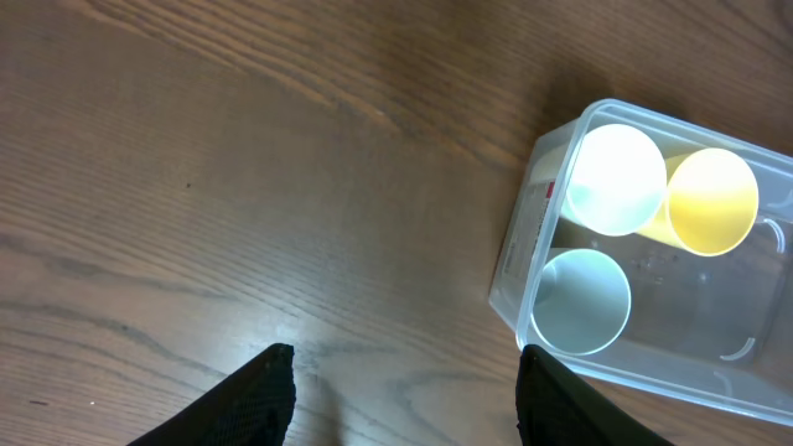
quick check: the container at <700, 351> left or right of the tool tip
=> right
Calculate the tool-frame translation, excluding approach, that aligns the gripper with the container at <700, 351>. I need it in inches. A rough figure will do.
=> 12 to the right and 9 down
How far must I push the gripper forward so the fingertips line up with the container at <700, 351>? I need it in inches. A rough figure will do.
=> 9
